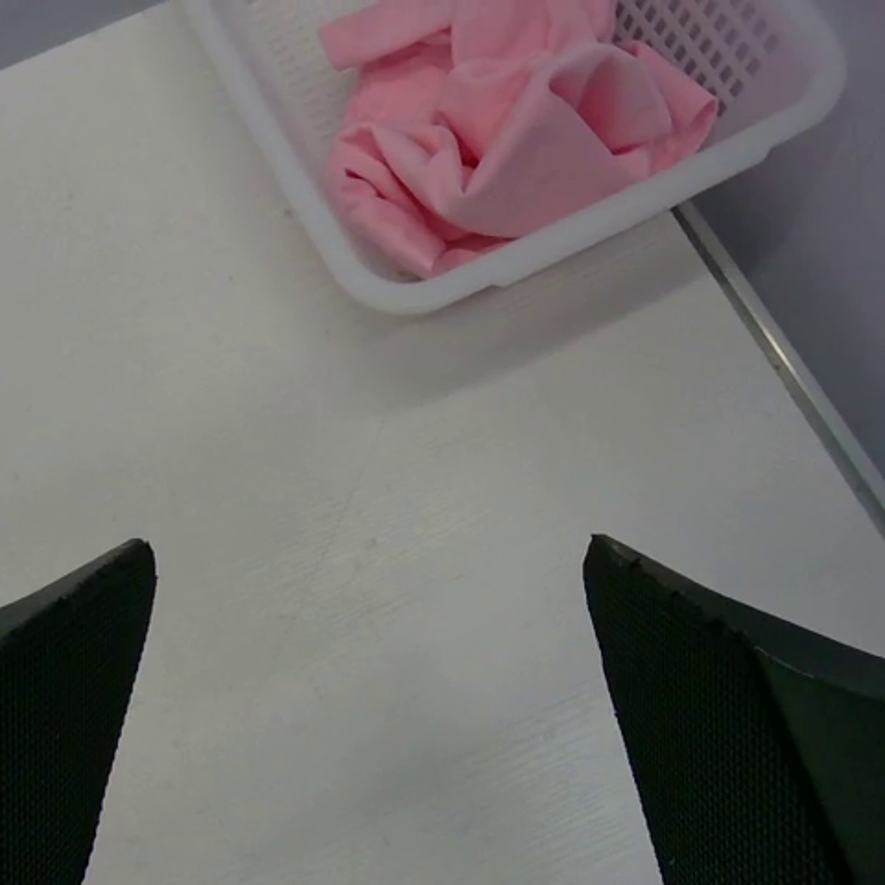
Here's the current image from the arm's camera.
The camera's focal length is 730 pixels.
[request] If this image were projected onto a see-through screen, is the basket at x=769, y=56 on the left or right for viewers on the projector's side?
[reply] Right.
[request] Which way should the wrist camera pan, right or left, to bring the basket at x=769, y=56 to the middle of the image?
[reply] Right.
